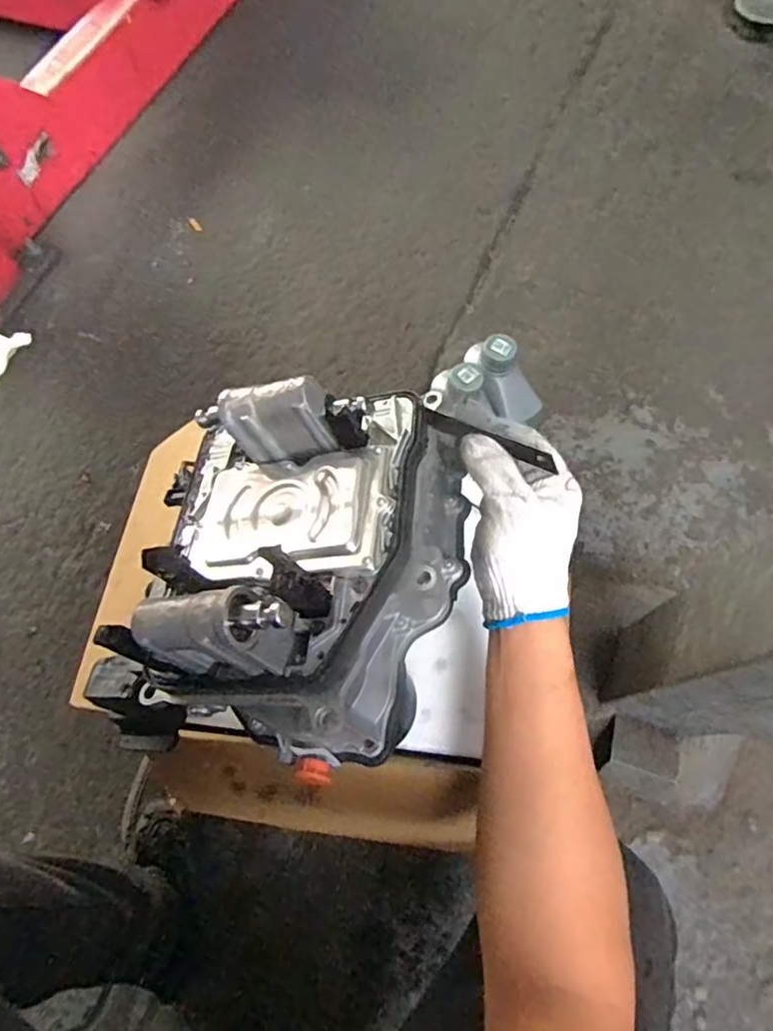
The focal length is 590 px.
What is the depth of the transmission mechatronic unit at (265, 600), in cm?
36.8
